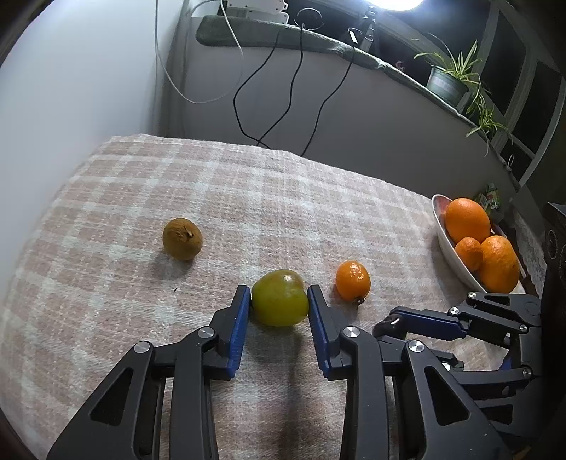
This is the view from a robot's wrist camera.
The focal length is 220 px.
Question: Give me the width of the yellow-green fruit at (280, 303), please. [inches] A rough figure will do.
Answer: approx. 1 inch

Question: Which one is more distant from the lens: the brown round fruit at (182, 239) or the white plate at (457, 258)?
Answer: the white plate

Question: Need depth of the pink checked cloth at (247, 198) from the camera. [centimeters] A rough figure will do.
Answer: approx. 19 centimeters

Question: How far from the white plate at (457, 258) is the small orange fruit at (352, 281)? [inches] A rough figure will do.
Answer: approx. 5 inches

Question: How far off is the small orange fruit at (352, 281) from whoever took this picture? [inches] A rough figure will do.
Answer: approx. 5 inches

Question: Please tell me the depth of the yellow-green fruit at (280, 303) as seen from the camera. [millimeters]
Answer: approx. 106 millimeters

